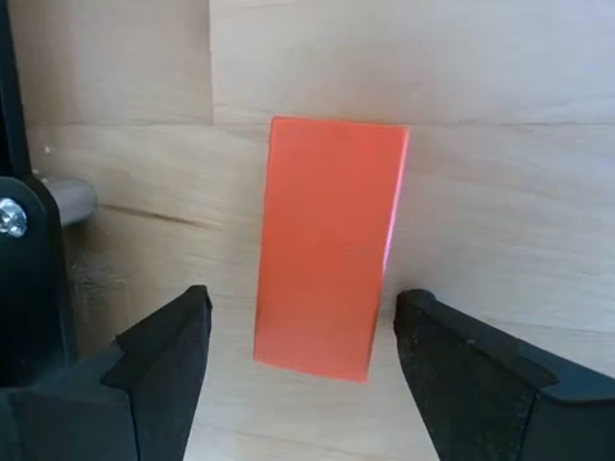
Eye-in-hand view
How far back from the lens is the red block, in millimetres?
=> 93
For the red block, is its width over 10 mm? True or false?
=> True
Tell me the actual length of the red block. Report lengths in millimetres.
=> 60
